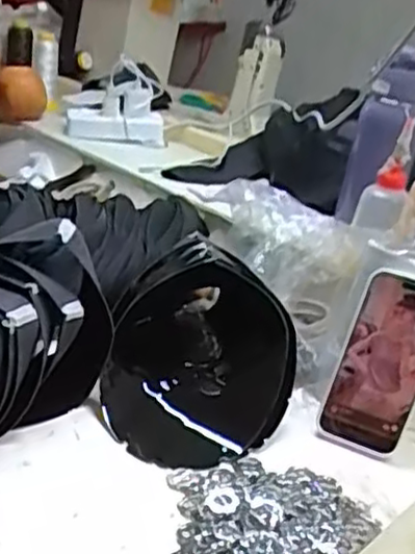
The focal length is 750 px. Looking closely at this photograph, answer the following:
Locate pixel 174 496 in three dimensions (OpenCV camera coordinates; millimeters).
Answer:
(-27, 182, 608)

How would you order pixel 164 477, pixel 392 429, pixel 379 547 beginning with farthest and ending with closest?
pixel 392 429 → pixel 164 477 → pixel 379 547

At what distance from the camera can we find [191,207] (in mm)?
1067

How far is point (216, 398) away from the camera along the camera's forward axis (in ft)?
2.357

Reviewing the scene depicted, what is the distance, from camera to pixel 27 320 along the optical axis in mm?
645

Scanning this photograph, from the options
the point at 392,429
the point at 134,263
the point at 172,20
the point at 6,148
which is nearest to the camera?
the point at 392,429

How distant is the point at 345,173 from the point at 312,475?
0.514 metres

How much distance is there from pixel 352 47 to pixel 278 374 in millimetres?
916

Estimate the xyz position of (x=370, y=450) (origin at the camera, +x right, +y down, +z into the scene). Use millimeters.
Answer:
(155, 164, 708)

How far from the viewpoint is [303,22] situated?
55.39 inches

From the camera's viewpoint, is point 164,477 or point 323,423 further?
point 323,423

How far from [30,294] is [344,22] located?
38.27 inches

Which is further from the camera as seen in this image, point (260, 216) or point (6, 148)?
point (6, 148)

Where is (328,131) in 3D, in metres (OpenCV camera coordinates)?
(0.165, -0.196, 1.103)

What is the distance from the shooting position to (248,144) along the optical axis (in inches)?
49.53

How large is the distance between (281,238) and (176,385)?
0.873 ft

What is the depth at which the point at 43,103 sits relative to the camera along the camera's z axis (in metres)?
1.326

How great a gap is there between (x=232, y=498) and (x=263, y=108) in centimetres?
85.9

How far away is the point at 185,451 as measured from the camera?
0.662m

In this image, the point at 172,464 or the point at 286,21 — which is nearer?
the point at 172,464

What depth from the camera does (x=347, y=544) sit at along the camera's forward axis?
1.841ft

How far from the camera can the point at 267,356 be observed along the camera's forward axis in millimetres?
750

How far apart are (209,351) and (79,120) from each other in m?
0.660
